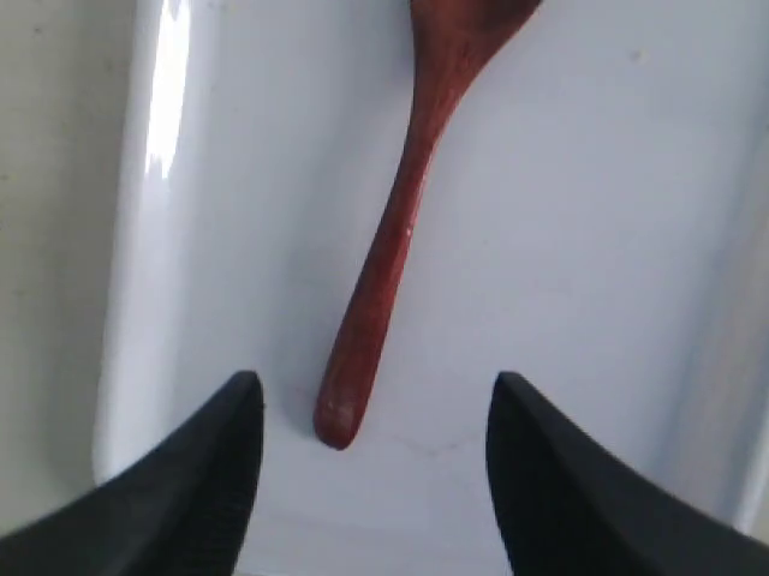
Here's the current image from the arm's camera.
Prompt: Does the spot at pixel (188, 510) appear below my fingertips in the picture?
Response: yes

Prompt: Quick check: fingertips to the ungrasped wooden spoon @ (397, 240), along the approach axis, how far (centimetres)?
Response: 6.5 centimetres

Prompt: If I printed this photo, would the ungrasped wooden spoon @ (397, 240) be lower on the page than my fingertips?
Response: no

